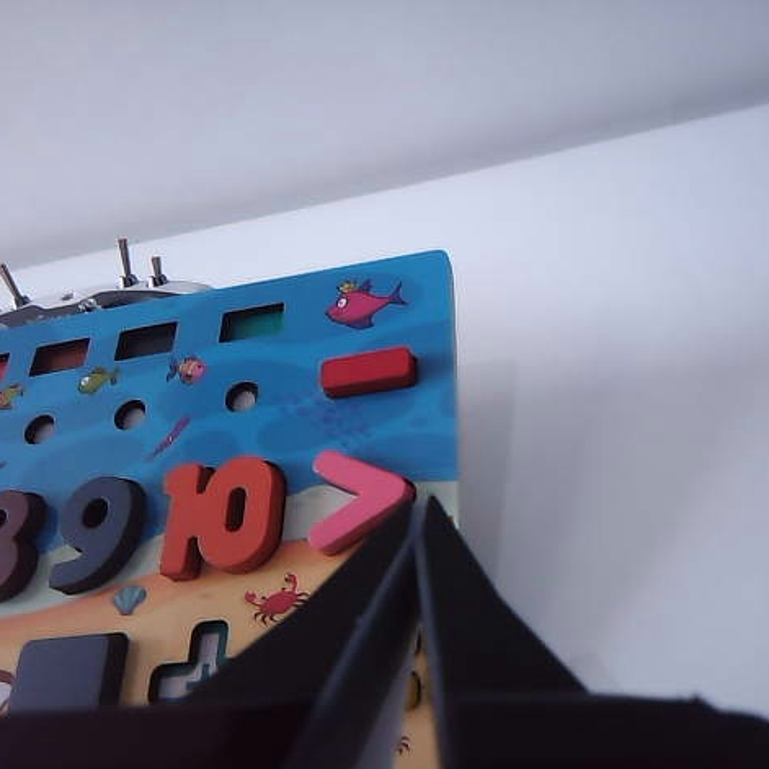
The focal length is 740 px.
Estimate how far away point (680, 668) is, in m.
0.214
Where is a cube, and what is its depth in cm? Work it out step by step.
Pixel: (66, 673)
Edge pixels: (16, 677), (123, 669)
Span in the image = √((123 − 16)² + (677 − 669)²) = 107 px
True span ≈ 3.4 cm
Depth = focal length × true span ÷ span in the image = 740 × 3.4 ÷ 107 = 23.5 cm
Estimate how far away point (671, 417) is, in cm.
29.2
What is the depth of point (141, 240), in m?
0.605
